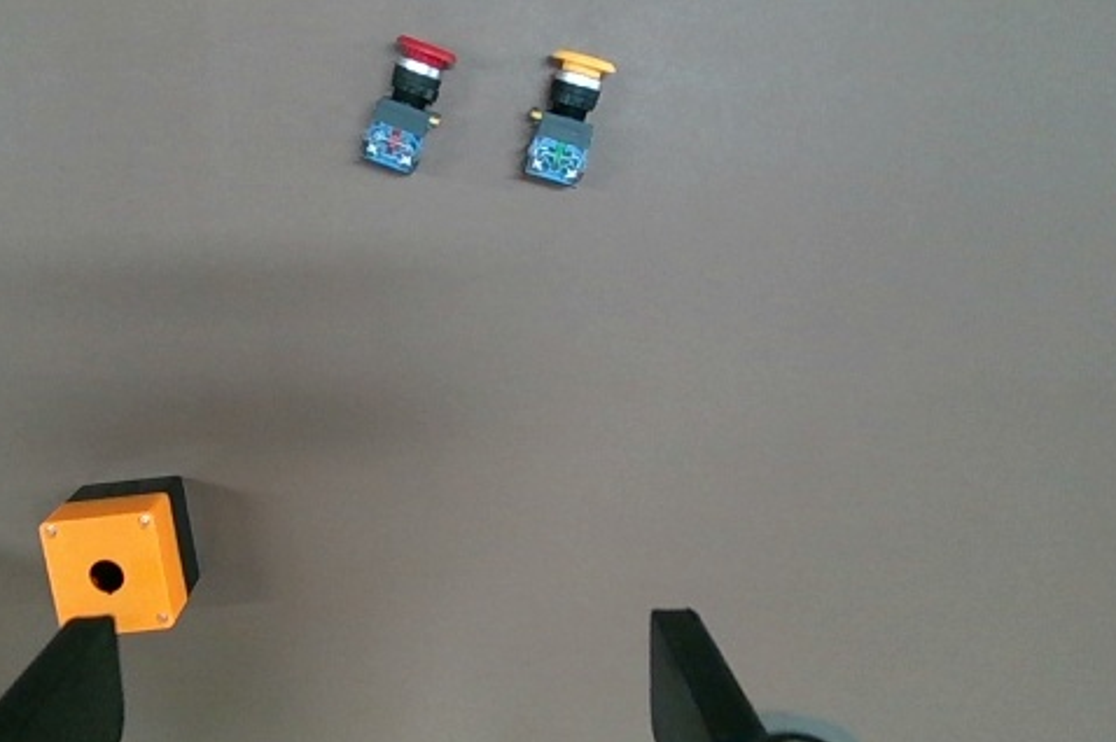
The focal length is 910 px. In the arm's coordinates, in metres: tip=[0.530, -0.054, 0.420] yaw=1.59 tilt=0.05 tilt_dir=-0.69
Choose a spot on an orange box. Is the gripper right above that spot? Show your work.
Orange box: at (115, 563)
Spot straight below the gripper: (443, 290)
Error right in the picture ≈ -0.201 m
Error up in the picture ≈ -0.157 m
Picture right, in the arm's axes = (cos(yaw), sin(yaw)) = (cos(1.59), sin(1.59)) = (-0.019, 1.000)
Picture up, in the arm's axes = (-sin(yaw), cos(yaw)) = (-1.000, -0.019)
Move = error right × picture right + error up × picture up = -0.201 × (-0.019, 1.000) + (-0.157) × (-1.000, -0.019) = (0.161, -0.198) m
New position = tip + move = (0.530, -0.054) + (0.161, -0.198) = (0.691, -0.252) m
Length of the move = √(0.161² + (-0.198)²) = 0.255 m
Lined up (within 0.02 m)? 0.255 ≥ 0.02, so no
